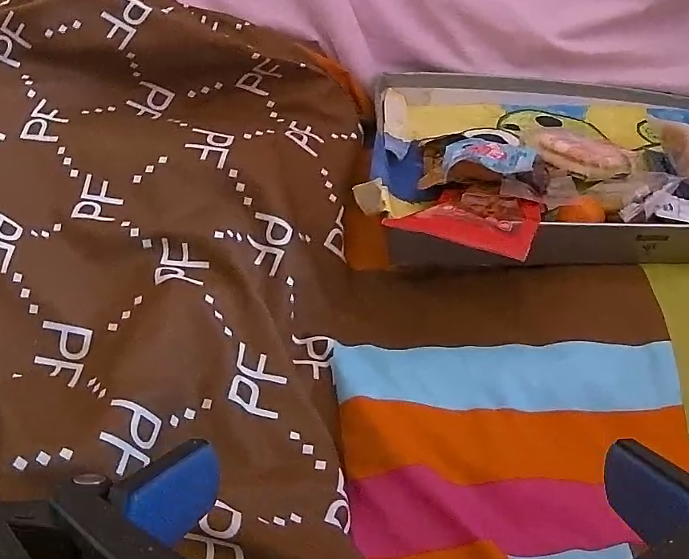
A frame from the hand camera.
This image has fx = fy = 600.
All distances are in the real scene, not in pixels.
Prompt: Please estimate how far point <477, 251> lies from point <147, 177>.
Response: ~19.9 cm

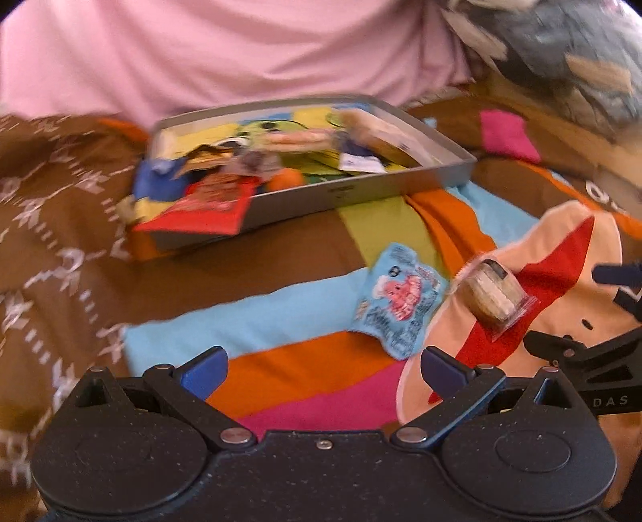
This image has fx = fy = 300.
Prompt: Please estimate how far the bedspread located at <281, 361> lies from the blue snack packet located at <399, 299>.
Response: ~10.1 cm

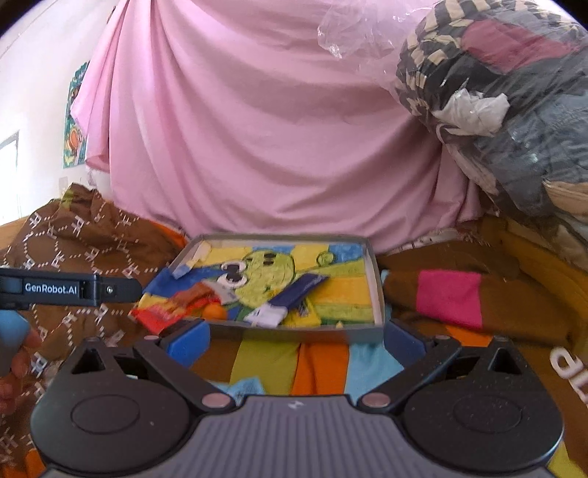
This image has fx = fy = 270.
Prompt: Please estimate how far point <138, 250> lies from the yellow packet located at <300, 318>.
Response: ~31.3 cm

